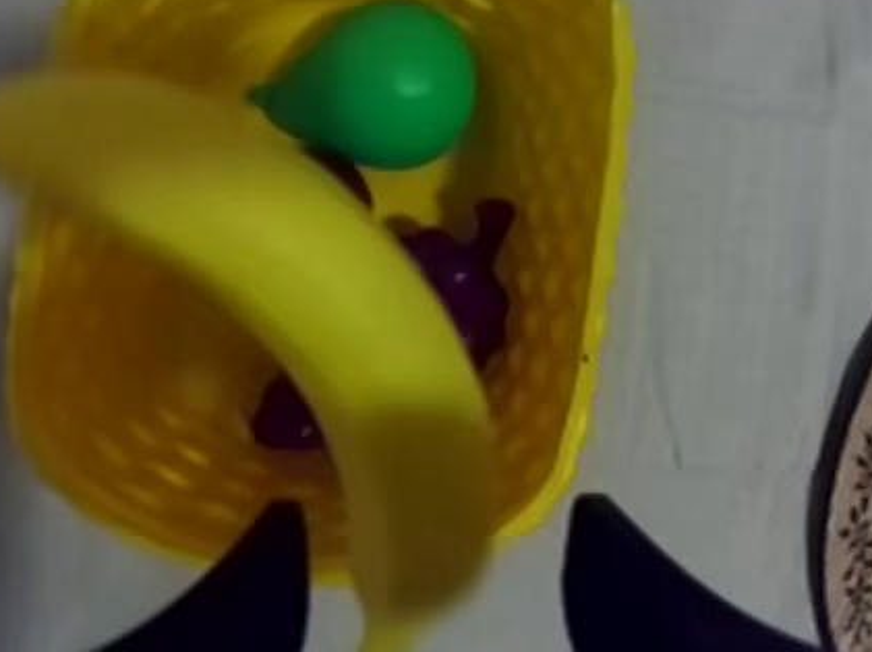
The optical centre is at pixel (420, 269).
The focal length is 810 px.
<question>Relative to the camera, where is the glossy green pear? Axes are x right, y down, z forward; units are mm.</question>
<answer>-18, -62, 287</answer>
